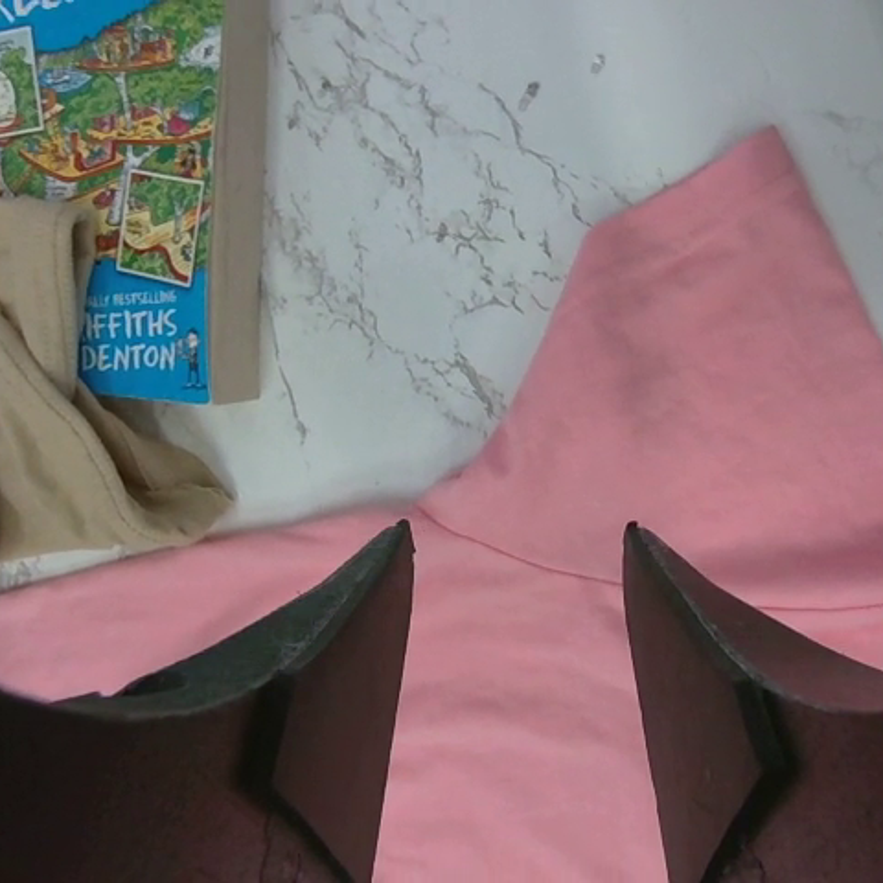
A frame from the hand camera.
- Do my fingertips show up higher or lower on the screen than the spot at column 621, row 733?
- Higher
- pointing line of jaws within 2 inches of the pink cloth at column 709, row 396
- Nope
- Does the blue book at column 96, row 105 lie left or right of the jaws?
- Left
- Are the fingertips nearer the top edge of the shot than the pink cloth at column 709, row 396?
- Nope
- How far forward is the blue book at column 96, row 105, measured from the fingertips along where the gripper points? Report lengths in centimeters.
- 19.1 centimeters
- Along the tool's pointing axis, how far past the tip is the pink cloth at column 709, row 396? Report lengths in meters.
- 0.096 meters
